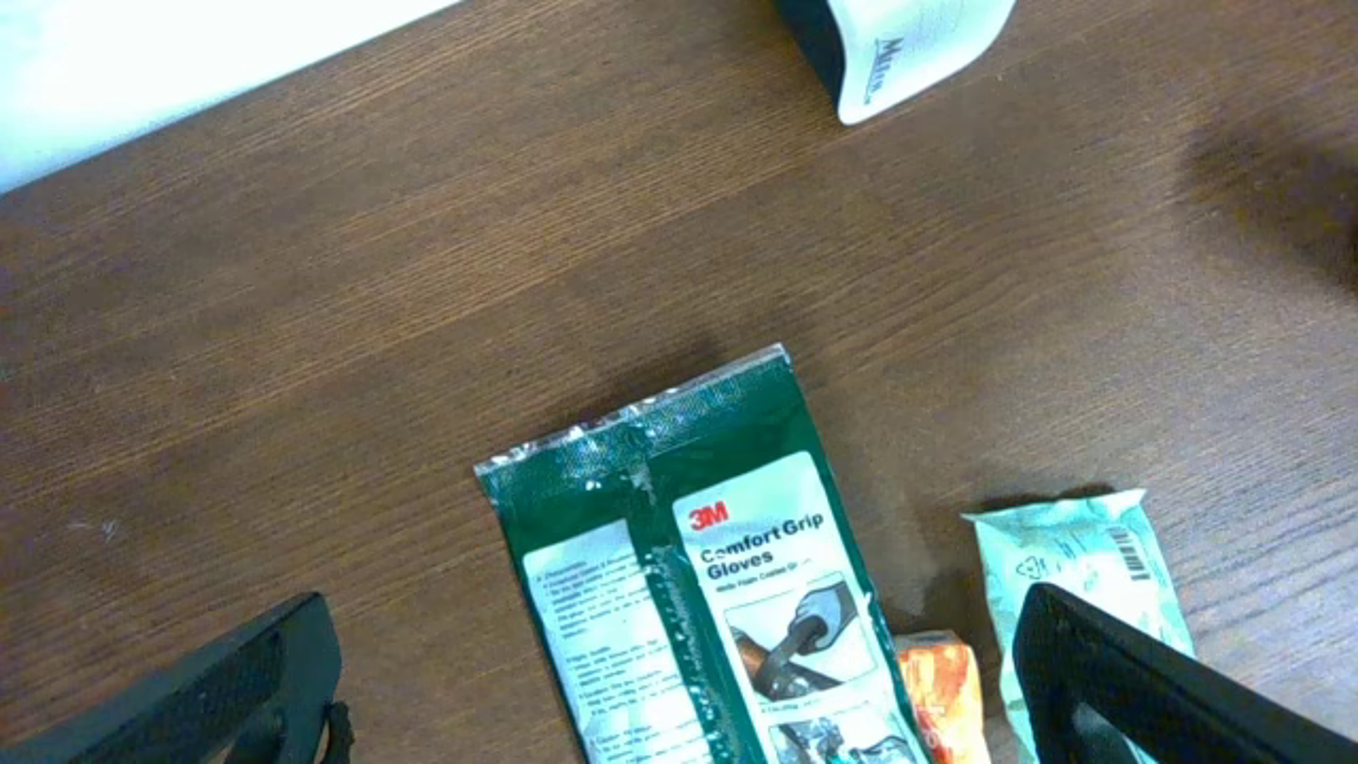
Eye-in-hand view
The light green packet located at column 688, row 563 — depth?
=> 275 mm
